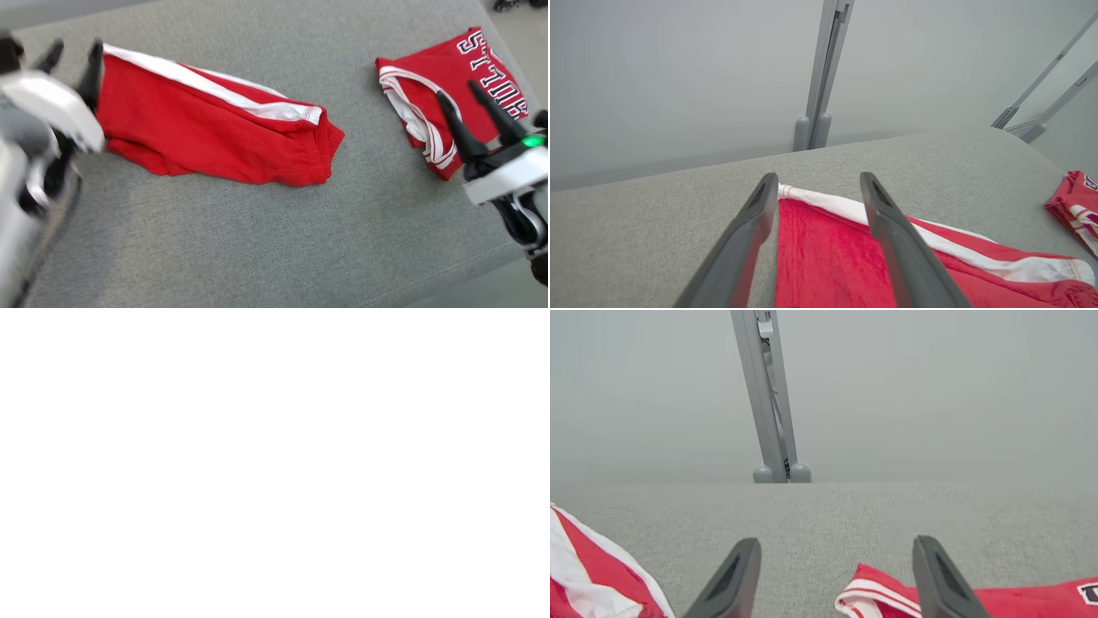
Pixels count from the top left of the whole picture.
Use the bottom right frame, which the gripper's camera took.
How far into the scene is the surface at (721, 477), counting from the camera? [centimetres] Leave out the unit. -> 73
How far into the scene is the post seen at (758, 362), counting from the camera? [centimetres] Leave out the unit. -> 61
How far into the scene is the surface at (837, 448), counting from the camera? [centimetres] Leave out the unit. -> 68
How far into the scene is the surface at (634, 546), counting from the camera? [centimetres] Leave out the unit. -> 33
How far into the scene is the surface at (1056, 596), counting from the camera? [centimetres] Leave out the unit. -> 23
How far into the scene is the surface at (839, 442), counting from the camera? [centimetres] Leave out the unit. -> 68
